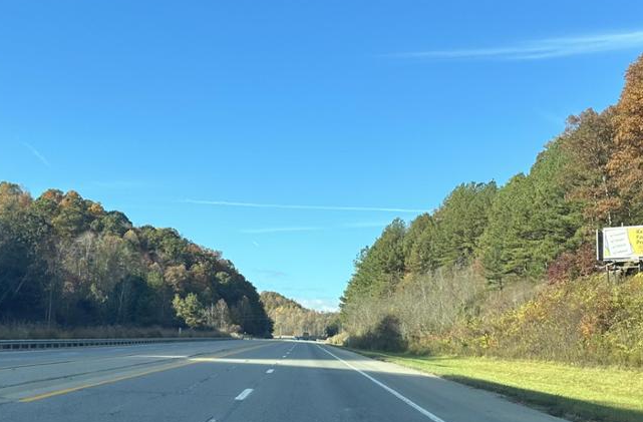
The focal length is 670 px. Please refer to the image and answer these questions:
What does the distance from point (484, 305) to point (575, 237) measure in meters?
9.69

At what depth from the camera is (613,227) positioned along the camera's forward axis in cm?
4745

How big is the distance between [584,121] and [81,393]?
48852mm

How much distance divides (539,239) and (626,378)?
136 ft

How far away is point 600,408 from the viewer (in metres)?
14.4

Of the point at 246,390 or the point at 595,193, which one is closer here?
the point at 246,390

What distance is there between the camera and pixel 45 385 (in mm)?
15772

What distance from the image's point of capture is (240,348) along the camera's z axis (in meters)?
60.2

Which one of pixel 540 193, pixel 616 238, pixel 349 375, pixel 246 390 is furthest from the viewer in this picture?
pixel 540 193

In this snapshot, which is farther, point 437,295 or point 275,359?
point 437,295

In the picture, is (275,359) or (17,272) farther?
(17,272)

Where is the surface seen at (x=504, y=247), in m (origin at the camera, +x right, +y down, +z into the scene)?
(18.93, 3.75, 69.67)

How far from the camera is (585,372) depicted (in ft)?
90.2

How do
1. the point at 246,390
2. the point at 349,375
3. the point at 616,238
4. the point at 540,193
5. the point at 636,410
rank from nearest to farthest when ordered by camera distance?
the point at 636,410
the point at 246,390
the point at 349,375
the point at 616,238
the point at 540,193

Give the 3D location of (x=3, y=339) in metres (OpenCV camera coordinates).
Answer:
(-20.01, 8.09, 42.45)

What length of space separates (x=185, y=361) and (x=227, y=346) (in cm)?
3623

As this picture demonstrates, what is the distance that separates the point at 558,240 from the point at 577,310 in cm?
2403

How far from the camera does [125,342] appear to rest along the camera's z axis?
73446 mm

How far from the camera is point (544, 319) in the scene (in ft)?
130

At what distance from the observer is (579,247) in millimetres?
54230

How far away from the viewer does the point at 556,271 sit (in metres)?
53.2

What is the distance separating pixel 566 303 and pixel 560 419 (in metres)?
26.5

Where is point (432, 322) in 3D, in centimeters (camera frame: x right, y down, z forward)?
(1145, 1145, 6913)
